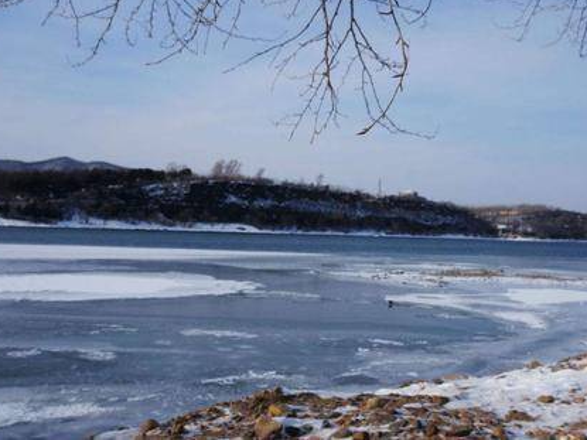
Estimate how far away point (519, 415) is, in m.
4.992
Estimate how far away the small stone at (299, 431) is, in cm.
462.5
